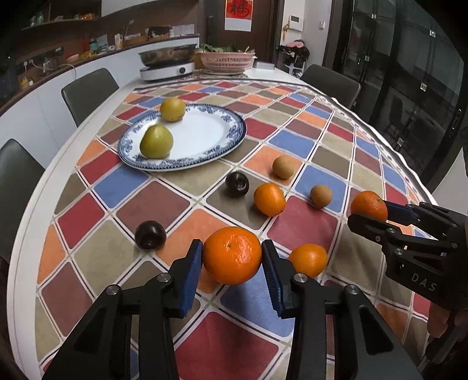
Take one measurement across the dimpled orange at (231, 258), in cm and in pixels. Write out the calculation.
Physical size ≈ 3.7 cm
Endpoints: (231, 285), (233, 226)
Size in the image = √((233 - 231)² + (285 - 226)²) = 59 px
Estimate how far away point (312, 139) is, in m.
0.294
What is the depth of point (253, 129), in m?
0.297
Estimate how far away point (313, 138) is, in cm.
29.7
